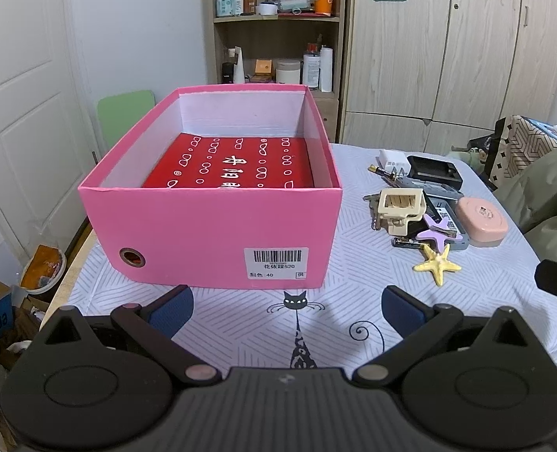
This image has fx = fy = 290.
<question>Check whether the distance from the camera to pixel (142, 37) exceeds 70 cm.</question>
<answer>Yep.</answer>
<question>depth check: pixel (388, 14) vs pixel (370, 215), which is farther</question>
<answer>Pixel (388, 14).</answer>
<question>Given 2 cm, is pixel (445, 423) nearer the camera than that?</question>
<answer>Nope.</answer>
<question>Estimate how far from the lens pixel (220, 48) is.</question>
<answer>99.5 cm.</answer>
